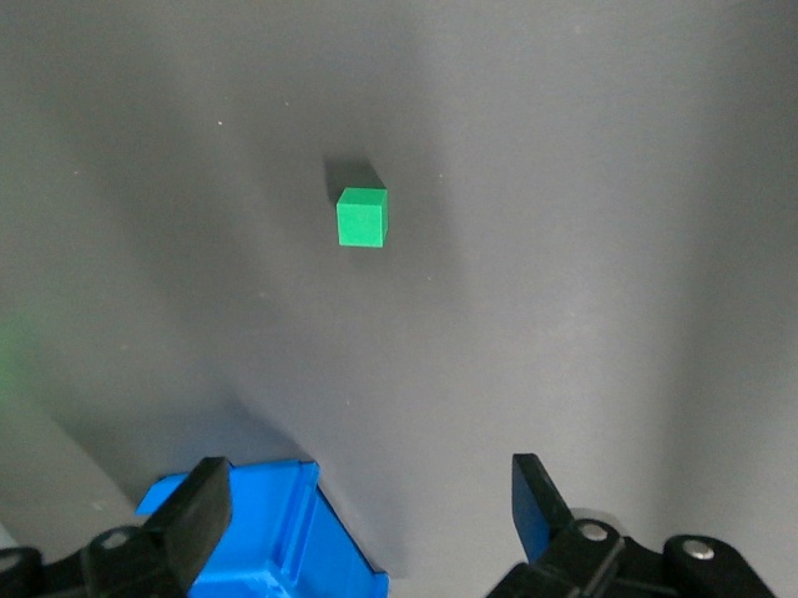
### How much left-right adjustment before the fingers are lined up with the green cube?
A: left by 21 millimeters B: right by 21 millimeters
A

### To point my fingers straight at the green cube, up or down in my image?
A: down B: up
B

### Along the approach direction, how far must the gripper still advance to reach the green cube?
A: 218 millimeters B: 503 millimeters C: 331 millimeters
A

